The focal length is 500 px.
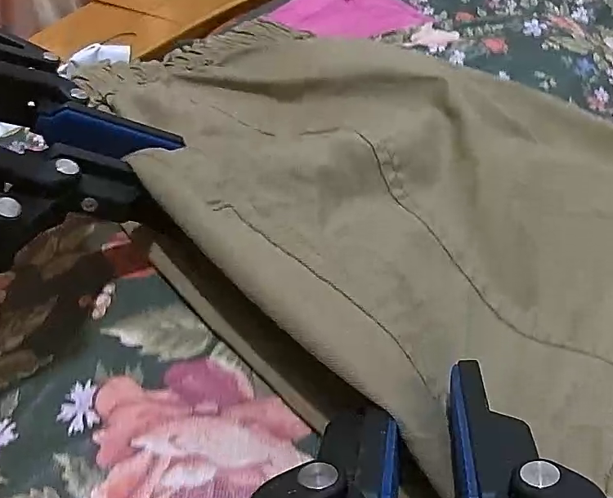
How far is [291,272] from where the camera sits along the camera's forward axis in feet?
0.462

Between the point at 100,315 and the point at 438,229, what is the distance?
11.7cm

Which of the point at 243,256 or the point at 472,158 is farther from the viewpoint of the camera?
the point at 472,158

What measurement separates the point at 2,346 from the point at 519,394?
0.531ft

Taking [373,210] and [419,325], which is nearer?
[419,325]

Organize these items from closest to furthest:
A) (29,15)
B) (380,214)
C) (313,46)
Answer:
(380,214)
(313,46)
(29,15)

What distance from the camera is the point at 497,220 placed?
0.603 feet

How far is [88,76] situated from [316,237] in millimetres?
179

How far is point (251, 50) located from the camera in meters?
0.259

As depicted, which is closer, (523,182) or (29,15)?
(523,182)

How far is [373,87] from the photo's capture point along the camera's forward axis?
0.227m

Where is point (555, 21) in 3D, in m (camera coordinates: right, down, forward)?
(0.210, -0.206, 0.375)

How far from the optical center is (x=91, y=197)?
0.455 ft

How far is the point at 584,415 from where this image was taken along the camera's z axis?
129 mm

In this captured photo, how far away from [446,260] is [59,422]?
0.430 feet

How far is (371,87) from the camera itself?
0.744ft

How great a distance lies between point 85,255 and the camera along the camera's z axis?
167mm

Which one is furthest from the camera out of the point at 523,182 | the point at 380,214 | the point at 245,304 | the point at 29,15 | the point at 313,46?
the point at 29,15

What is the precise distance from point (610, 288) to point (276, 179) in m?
0.130

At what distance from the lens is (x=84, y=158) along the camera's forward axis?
138 mm

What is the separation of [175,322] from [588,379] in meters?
0.128

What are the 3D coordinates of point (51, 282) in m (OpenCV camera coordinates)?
(-0.089, 0.011, 0.159)

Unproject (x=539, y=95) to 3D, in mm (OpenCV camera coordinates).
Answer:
(148, -103, 294)
